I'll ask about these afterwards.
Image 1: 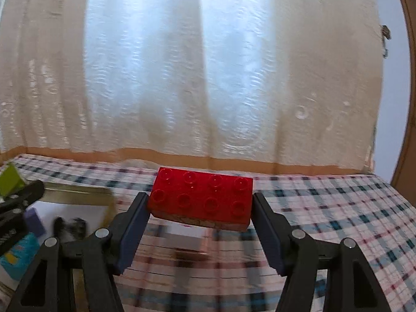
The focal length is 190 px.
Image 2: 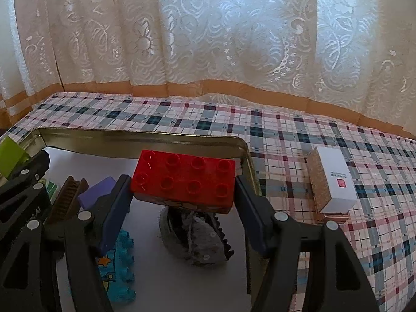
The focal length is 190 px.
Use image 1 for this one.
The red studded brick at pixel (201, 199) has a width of 3.3 centimetres.
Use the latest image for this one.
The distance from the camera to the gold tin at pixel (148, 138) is 20.8 centimetres.
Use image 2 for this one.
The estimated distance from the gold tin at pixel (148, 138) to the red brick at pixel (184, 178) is 10.9 centimetres.
